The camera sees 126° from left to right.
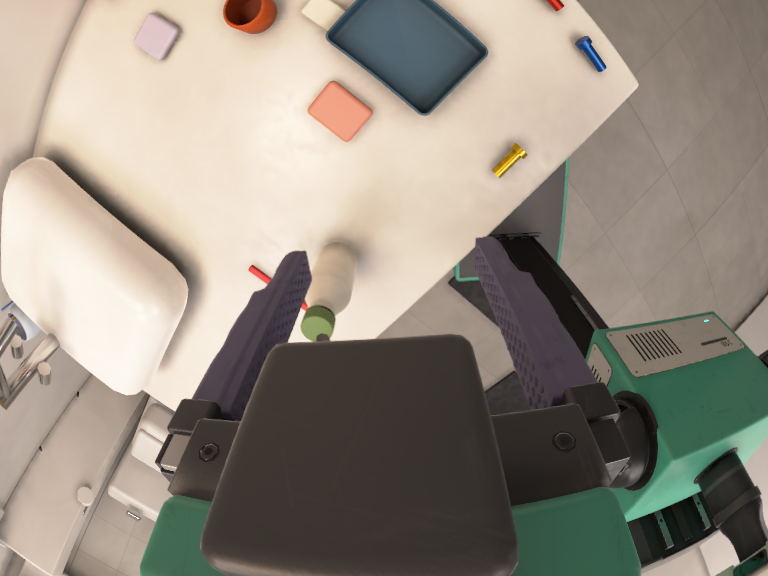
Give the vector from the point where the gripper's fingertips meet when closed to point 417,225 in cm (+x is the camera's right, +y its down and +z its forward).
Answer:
(4.3, -7.3, 31.6)

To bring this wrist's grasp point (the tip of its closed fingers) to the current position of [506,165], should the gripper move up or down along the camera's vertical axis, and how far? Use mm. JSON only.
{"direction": "up", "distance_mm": 145}

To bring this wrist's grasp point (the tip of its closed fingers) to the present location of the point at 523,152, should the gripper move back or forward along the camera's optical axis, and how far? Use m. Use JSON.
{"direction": "forward", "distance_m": 0.233}

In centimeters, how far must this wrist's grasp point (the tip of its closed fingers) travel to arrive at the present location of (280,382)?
12.8

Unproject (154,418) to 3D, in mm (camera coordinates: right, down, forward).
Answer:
(-1163, 661, 1422)

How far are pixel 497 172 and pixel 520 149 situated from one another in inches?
1.74

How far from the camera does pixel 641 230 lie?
1322 millimetres

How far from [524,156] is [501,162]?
0.032m

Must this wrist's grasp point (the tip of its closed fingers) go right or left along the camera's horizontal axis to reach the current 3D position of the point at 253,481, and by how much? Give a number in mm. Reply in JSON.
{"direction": "left", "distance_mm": 17}

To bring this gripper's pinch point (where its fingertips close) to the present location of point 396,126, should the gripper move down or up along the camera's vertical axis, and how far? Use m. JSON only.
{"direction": "up", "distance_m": 0.192}

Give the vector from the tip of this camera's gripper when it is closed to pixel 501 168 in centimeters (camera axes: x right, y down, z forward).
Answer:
(15.0, -14.2, 25.3)

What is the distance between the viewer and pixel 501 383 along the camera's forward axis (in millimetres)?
1775

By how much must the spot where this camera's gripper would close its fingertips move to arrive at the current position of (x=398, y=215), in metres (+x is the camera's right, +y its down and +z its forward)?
(0.017, -0.086, 0.309)

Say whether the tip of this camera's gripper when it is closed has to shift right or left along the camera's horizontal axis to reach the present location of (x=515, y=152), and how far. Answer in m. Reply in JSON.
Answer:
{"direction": "right", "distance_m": 0.166}

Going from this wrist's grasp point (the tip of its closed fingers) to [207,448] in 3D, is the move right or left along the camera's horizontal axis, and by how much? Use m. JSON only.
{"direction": "left", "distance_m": 0.038}

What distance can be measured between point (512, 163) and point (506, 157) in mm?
11

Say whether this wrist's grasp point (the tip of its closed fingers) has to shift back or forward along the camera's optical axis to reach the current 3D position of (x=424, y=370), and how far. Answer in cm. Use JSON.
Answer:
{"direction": "back", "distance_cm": 12.4}

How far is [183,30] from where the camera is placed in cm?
33.4

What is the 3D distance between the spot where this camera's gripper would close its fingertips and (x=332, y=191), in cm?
32.4

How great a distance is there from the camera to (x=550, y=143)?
1.357 feet
